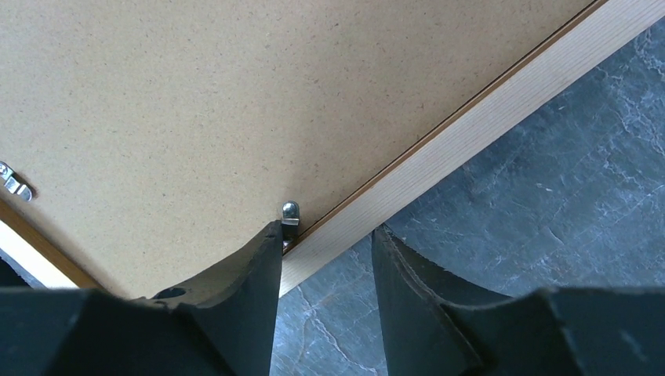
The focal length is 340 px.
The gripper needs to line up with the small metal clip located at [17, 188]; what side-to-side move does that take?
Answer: 6.1 in left
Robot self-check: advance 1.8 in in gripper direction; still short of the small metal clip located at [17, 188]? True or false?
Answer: false
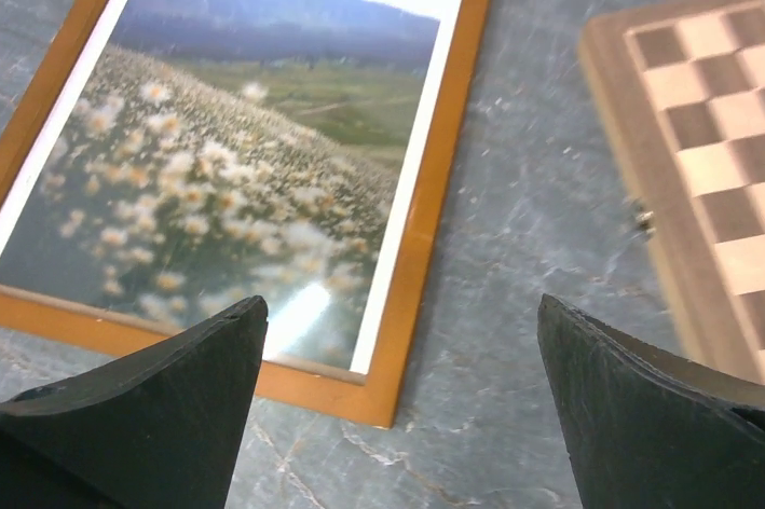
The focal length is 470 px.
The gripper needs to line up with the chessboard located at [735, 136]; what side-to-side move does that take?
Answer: 8.0 in right
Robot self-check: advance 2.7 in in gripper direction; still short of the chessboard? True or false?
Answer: true
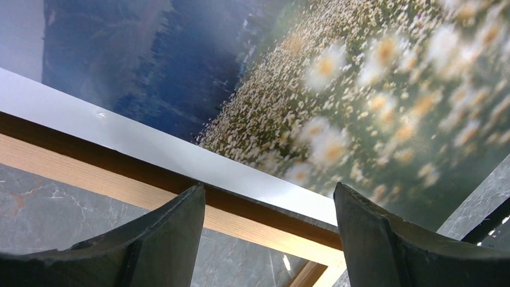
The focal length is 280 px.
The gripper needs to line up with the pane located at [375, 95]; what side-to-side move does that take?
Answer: 2.3 in right
